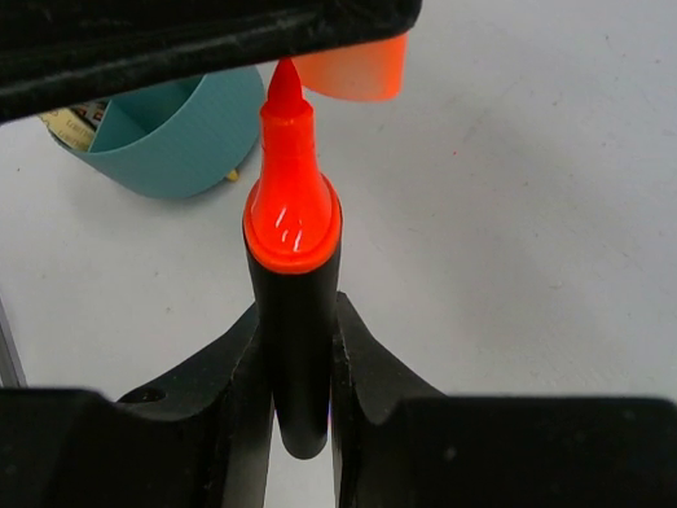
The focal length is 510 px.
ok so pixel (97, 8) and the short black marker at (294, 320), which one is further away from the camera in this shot The more distant is the short black marker at (294, 320).
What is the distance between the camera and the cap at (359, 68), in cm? Estimated at 7.2 cm.
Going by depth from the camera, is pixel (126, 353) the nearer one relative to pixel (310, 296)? no
